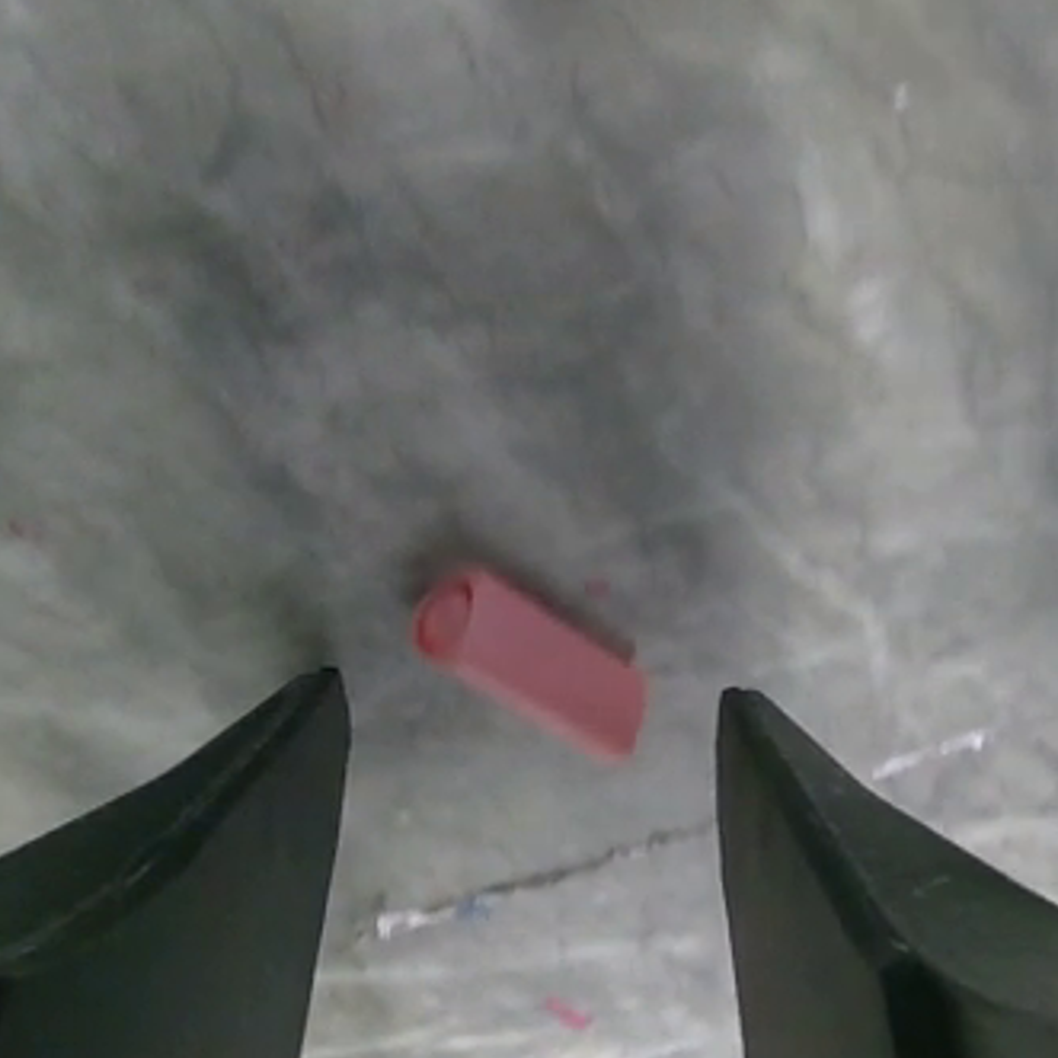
Query: What's the actual width across the pink-red cap?
Result: 0.5in.
Query: Any idea how far the pink-red cap seen at (529, 663) is from the tabletop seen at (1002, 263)?
Result: 2.6in.
Query: When you look at this picture and think about how far things are from the camera, which would you say is nearer, the pink-red cap or the tabletop?
Result: The tabletop.
